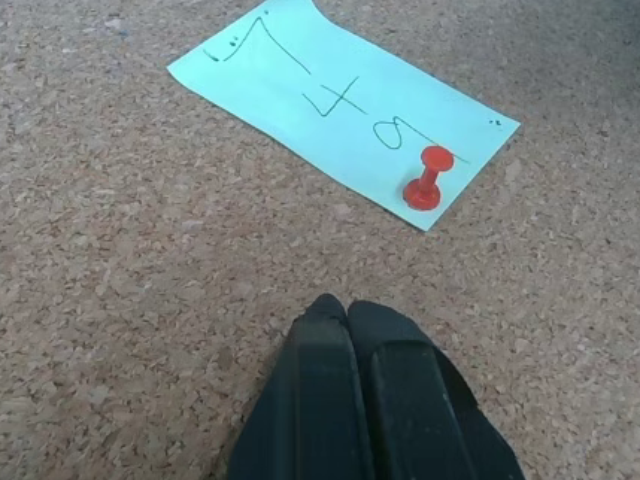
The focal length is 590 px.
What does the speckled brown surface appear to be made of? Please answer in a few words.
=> Cork
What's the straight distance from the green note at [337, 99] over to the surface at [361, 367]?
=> 0.091 metres
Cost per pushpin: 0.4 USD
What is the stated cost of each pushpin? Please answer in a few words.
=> 0.4 USD
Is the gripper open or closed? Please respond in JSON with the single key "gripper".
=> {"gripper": "closed"}
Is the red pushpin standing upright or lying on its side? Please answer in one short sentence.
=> The red pushpin is standing upright.
